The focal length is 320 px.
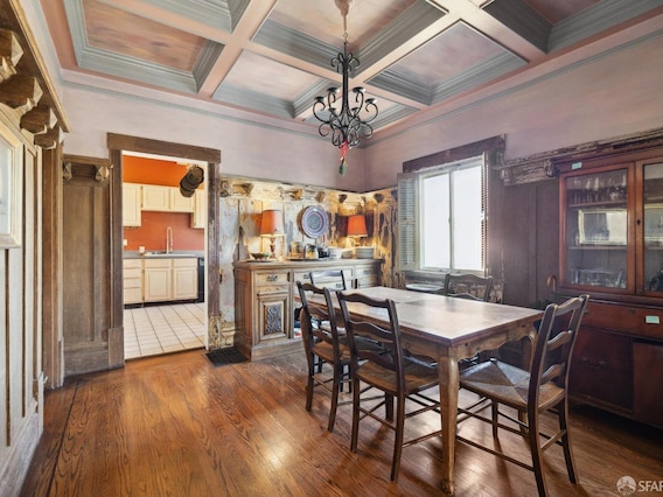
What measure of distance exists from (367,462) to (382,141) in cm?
417

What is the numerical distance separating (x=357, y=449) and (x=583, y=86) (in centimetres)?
345

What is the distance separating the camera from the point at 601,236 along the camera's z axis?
2.59 meters

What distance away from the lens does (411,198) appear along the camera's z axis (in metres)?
4.32

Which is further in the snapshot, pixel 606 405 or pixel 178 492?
pixel 606 405

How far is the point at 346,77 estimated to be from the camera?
257 cm

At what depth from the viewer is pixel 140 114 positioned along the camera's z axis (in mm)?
3430

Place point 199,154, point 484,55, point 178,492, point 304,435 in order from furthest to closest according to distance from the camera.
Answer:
1. point 199,154
2. point 484,55
3. point 304,435
4. point 178,492

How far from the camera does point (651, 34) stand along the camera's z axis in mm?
2519

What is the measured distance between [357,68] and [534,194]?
208 cm

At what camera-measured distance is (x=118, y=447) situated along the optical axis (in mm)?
2000

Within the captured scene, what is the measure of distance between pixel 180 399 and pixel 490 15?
3795mm

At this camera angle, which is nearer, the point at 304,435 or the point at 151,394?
the point at 304,435

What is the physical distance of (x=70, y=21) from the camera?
7.88ft

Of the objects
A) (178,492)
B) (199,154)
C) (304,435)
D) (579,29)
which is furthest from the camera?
(199,154)

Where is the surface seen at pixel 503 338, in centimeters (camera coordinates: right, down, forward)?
(101, 53, 194)

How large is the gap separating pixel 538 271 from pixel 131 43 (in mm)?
4312

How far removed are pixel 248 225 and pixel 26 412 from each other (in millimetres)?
2672

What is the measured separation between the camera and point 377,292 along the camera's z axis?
299 centimetres

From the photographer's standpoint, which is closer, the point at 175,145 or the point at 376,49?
the point at 376,49

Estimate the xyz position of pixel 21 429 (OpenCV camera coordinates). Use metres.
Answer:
(-1.70, 0.99, 1.73)

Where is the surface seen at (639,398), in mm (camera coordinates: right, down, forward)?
(2037, 995, 2218)

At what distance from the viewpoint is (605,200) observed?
8.32 ft
